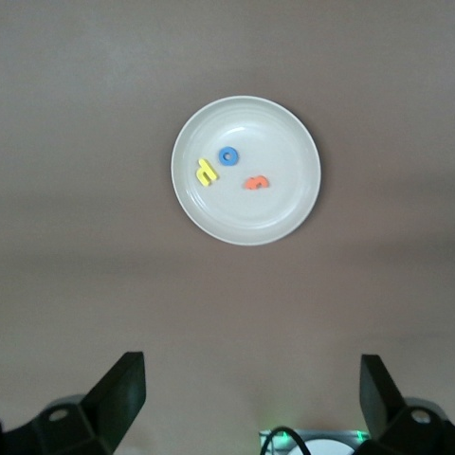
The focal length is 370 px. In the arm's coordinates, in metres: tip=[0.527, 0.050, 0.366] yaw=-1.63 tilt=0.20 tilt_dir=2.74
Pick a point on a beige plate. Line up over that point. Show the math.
Beige plate: at (260, 227)
Spot straight below the gripper: (287, 193)
Offset right in the picture ≈ -0.038 m
Offset up in the picture ≈ -0.048 m
Picture right, in the arm's axes = (cos(yaw), sin(yaw)) = (cos(-1.63), sin(-1.63)) = (-0.059, -0.998)
Picture up, in the arm's axes = (-sin(yaw), cos(yaw)) = (0.998, -0.059)
Move = offset right × picture right + offset up × picture up = -0.038 × (-0.059, -0.998) + (-0.048) × (0.998, -0.059) = (-0.046, 0.041) m
Goal = tip + move = (0.527, 0.050) + (-0.046, 0.041) = (0.481, 0.091) m
Length of the move = √((-0.046)² + 0.041²) = 0.062 m
Already lined up (within 0.02 m)? 0.062 ≥ 0.02, so no
